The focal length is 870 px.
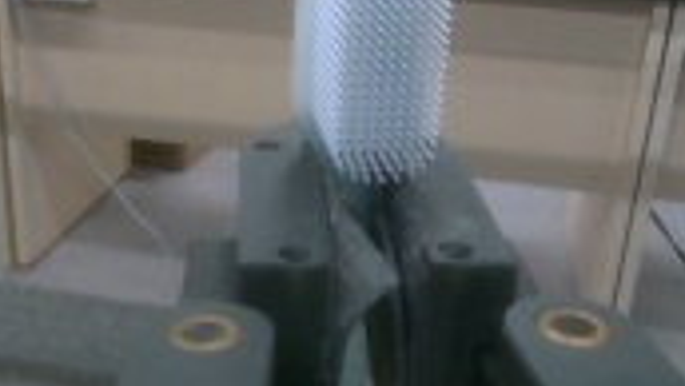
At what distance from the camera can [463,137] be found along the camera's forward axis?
4.916 ft

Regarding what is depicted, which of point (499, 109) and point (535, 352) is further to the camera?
point (499, 109)

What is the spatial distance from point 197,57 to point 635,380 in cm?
151.8

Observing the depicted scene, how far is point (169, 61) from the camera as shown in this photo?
154.9 centimetres

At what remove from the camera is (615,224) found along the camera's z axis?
1500mm

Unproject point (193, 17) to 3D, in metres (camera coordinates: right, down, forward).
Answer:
(-0.267, -0.312, 1.503)

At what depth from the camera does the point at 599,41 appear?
1.381 meters

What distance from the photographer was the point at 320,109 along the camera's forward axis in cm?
9.5

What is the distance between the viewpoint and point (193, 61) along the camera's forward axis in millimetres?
1540

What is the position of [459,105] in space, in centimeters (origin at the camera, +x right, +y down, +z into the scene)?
(19.4, -15.0, 147.8)

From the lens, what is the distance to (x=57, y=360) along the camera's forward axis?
1.493 meters

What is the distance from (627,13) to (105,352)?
1.038 meters

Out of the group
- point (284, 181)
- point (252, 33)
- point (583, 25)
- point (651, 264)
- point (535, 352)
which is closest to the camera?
point (535, 352)

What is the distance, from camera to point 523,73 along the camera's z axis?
1.428 meters

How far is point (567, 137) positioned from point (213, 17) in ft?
2.082

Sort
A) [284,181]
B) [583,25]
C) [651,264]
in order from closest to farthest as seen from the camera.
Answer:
1. [284,181]
2. [583,25]
3. [651,264]

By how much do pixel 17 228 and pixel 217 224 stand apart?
18.07 inches

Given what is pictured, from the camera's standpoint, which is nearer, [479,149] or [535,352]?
[535,352]

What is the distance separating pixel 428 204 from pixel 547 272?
181.7 centimetres

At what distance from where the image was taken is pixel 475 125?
1.484 m

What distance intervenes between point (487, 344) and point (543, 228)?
6.580ft

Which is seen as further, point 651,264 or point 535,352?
point 651,264

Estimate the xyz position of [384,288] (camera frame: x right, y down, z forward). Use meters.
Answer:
(0.004, 0.009, 0.084)
